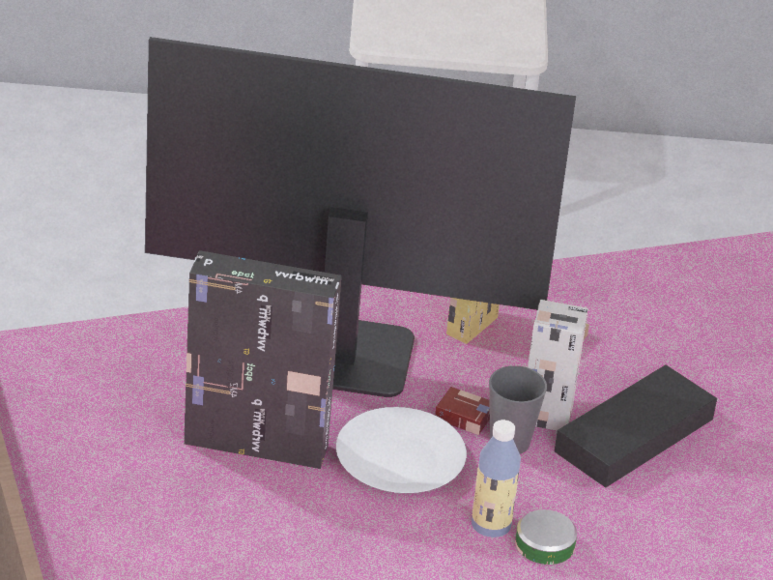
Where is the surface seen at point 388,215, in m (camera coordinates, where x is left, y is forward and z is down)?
(-0.004, 3.639, -0.110)

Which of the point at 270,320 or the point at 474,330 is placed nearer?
the point at 270,320

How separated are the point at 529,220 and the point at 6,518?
34.80 inches

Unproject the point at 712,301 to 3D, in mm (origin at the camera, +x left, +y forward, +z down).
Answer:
(-527, 3998, 18)

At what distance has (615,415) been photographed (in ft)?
12.076

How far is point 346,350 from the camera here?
376.8 cm

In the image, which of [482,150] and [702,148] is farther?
[702,148]

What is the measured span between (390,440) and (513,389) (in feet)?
0.646

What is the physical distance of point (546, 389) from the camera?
142.14 inches

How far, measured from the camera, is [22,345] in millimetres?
3778

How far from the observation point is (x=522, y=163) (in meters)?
3.553

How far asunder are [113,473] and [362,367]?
1.450 feet

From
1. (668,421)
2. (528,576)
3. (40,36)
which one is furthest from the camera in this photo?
(40,36)

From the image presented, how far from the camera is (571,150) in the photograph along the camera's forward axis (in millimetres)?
6022

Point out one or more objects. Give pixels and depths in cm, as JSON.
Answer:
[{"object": "box", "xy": [635, 425], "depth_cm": 366.5}]

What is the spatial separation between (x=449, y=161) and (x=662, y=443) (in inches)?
20.90

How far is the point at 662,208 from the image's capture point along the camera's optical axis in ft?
19.207

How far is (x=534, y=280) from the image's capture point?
3.673 metres
